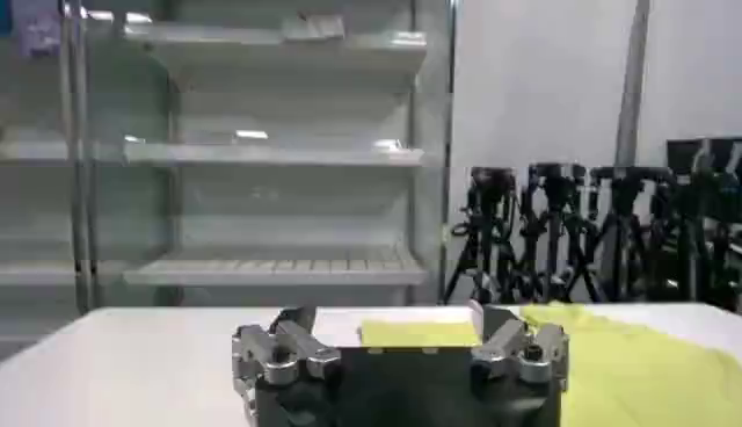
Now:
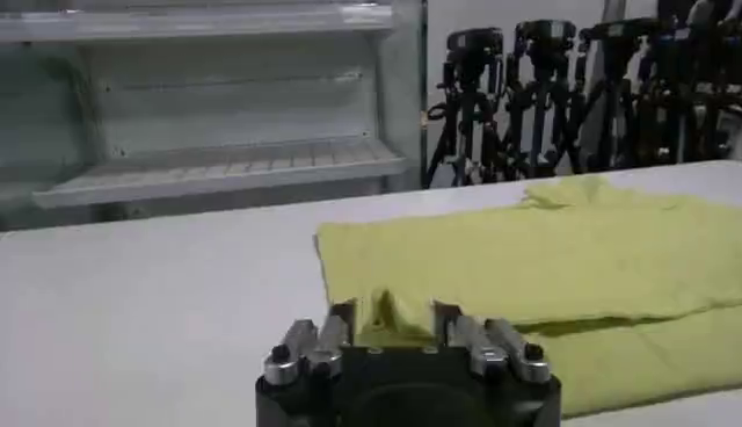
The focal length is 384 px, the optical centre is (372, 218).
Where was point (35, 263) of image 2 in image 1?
[145, 333]
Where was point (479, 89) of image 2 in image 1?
[497, 215]
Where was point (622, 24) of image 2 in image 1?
[624, 169]
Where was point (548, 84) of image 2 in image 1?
[560, 214]
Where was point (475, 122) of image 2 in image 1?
[493, 242]
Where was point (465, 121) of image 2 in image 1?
[484, 240]
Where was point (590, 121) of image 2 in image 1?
[602, 249]
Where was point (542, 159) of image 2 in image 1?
[556, 280]
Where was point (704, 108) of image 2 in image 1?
[712, 245]
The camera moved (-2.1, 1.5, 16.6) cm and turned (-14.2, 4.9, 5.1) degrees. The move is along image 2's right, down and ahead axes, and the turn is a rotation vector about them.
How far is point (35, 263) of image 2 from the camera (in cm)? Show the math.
In image 1: (145, 333)
Lens distortion: small
With the camera's turn undone = (145, 333) rotated by (14.2, -4.9, -5.1) degrees = (118, 259)
Shift in x = 118 - 35 = 83 px
Pixels from centre = 118 - 372 = -254 px
Depth = (focal length * move right - pixels from centre * move ahead) / shift = (384 * (-2.1) - (-254) * 16.6) / 83 = (-806.4 - (-4216.4)) / 83 = 3410 / 83 = 41.1 cm
